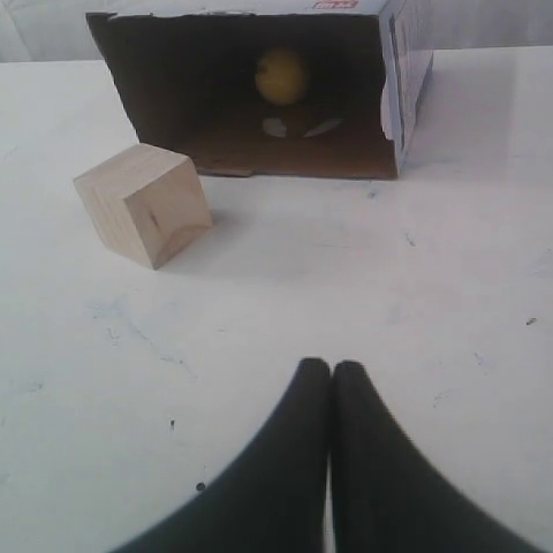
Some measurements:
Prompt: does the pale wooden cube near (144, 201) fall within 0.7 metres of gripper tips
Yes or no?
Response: Yes.

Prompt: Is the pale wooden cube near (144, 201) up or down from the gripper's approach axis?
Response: Down.

